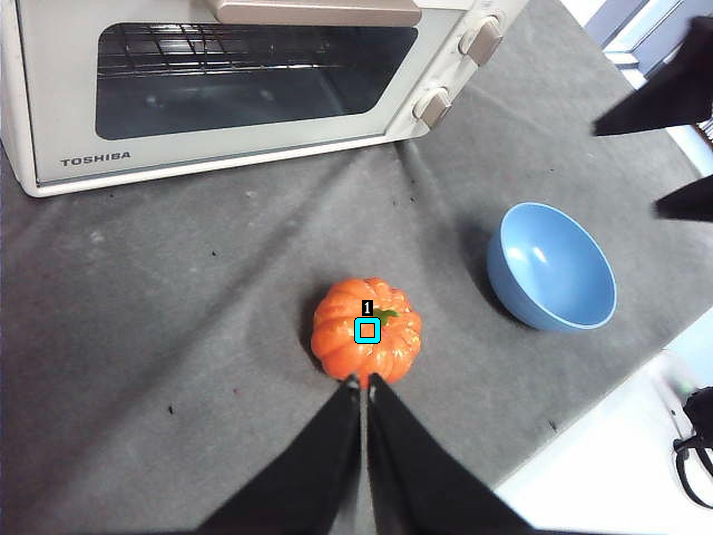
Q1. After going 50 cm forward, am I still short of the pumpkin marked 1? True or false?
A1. False

